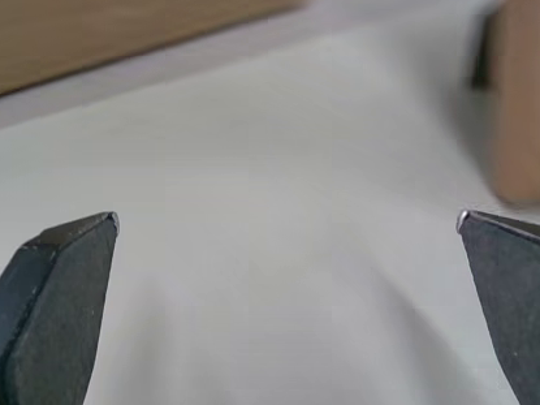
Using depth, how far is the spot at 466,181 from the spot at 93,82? Approx. 6.7 in
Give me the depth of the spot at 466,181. Approx. 6.9 in
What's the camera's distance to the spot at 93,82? Approx. 9.4 in
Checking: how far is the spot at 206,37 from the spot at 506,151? Approx. 6.0 in
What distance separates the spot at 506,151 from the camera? Approx. 6.2 in
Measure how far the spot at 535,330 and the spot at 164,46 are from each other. Approx. 8.2 in
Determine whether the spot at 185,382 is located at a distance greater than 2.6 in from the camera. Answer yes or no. Yes
